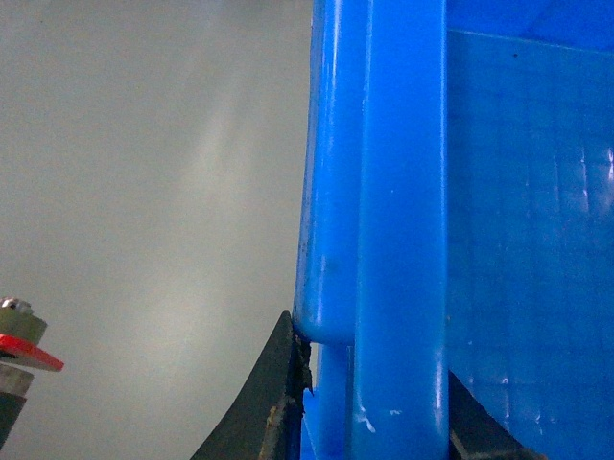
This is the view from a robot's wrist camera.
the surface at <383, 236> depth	6.6 cm
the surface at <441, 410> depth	6.2 cm
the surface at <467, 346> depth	23.0 cm
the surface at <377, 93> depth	6.9 cm
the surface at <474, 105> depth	25.5 cm
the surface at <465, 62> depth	25.7 cm
